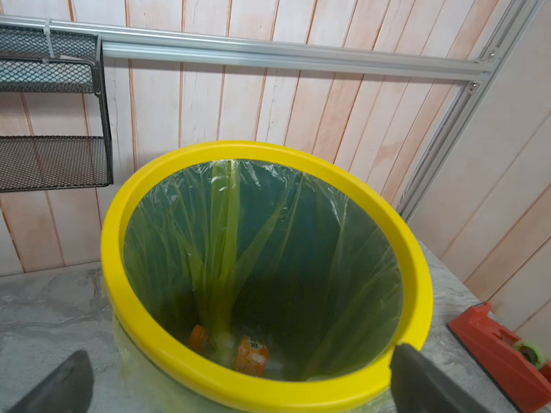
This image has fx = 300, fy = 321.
Fingertips to the orange-labelled bottle at 251,355, what's the distance?
a: 773 millimeters b: 369 millimeters
b

